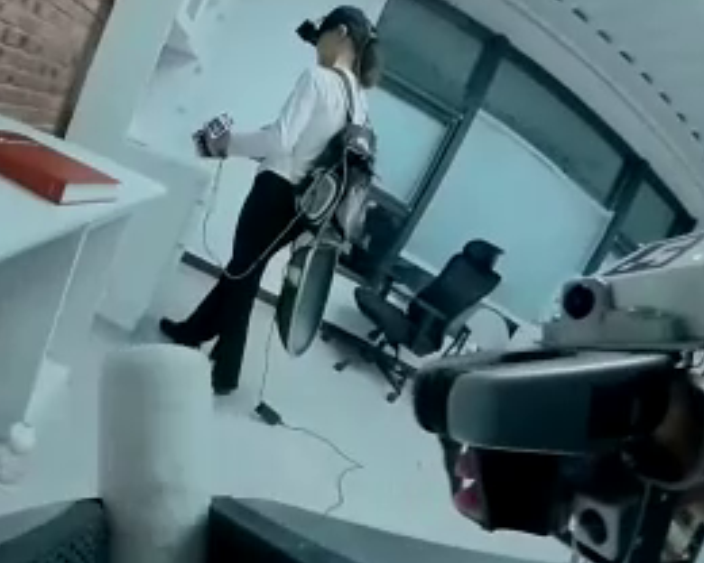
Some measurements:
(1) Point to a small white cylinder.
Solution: (158, 458)
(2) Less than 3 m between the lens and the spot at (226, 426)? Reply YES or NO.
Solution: YES.
